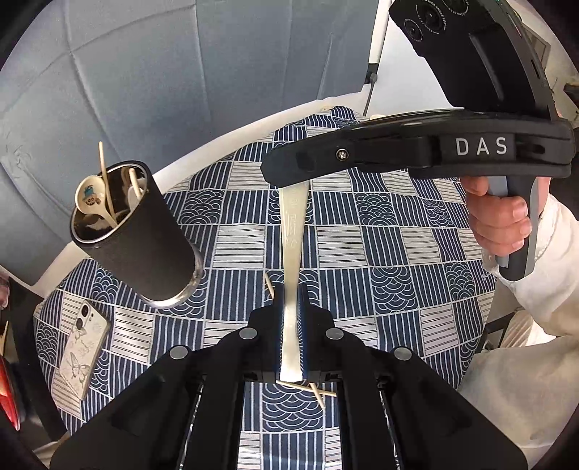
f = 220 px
Q1. Tell me if point (291, 58) is farther away than point (385, 89).
A1. no

Q2. Which one's nearer, point (207, 342) or point (260, 128)? Use a full sentence.
A2. Between point (207, 342) and point (260, 128), the lens is nearest to point (207, 342).

Q3. Distance between point (208, 201) and point (260, 128) please
Give it in centimeters. Use a full sentence.
A3. As the crow flies, point (208, 201) to point (260, 128) is 23.9 cm.

Q4. Is point (123, 100) more in the foreground than point (124, 265)?
A4. no

Q5. I'd like the distance from the camera to point (208, 201). Give it in centimeters. Use a full sentence.
A5. The z-distance from the camera to point (208, 201) is 35.7 cm.

Q6. Distance from point (207, 342) to point (124, 265), in centimeters? Use a full sentence.
A6. The distance of point (124, 265) from point (207, 342) is about 13.9 cm.

Q7. How far is it from point (291, 58) over to point (385, 89), in centimeters? Use a full sentence.
A7. The distance from point (291, 58) to point (385, 89) is 46.4 cm.

